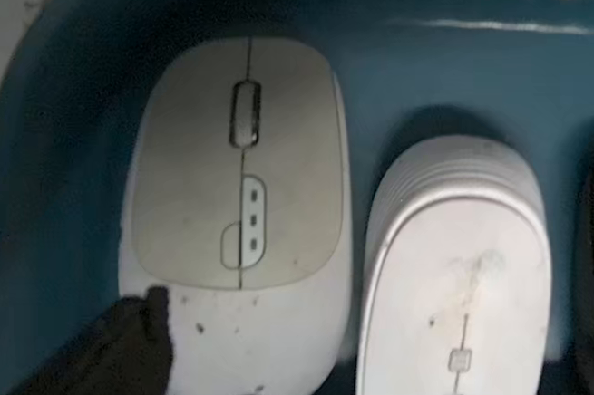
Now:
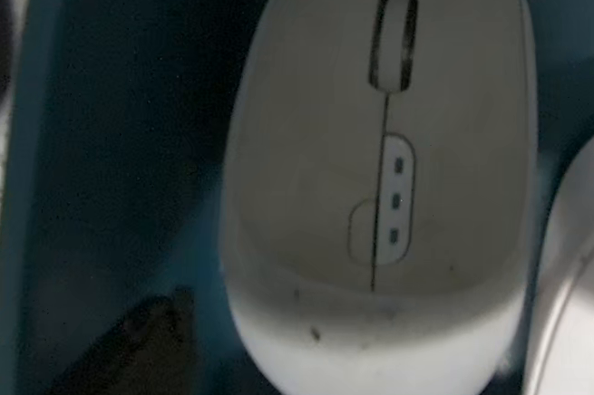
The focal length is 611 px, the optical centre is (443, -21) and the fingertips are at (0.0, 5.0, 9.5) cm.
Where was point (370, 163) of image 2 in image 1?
[233, 197]
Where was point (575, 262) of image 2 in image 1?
[383, 247]
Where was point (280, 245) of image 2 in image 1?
[169, 266]
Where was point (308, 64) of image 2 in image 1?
[184, 137]
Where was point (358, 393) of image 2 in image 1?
[235, 372]
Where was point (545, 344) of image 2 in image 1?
[369, 309]
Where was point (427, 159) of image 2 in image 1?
[274, 189]
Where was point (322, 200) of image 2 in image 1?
[200, 228]
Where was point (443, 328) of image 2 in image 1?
[293, 307]
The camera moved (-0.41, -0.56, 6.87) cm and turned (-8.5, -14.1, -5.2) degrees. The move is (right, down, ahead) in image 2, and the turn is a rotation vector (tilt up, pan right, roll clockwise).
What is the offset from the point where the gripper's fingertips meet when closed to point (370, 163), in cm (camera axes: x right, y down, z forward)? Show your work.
Same point in image 1: (233, 197)
Lens distortion: small, but non-square pixels can throw off triangulation
Depth ≈ 11.4 cm
Right of the camera ≈ -1.4 cm
Down from the camera ≈ 3.2 cm
Offset = (right, down, depth) - fingertips = (-1.4, 3.2, 11.4) - (0.0, 5.0, 9.5) = (-1.4, -1.8, 1.9) cm
Would the fingertips close on that exact spot? no
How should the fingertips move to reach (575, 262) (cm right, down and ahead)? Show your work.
Same point in image 1: (383, 247)
Lens distortion: small
With the camera's turn undone = (383, 247) rotated by (8.5, 14.1, 5.2) degrees = (514, 146)
Parallax in y = 146 - 262 = -116 px
Pixels from centre = 146 - (-21) = 167 px
Depth = (focal length × move down - pixels from centre × move ahead) / parallax = (611 × (-0.56) - 167 × 6.87) / (-116) = (-342.16 - 1147.29) / (-116) = -1489.45 / (-116) = 12.8 cm
Right of the camera ≈ 2.8 cm
Down from the camera ≈ 5.5 cm
Offset = (right, down, depth) - fingertips = (2.8, 5.5, 12.8) - (0.0, 5.0, 9.5) = (2.8, 0.5, 3.3) cm
Would the fingertips close on that exact spot? no
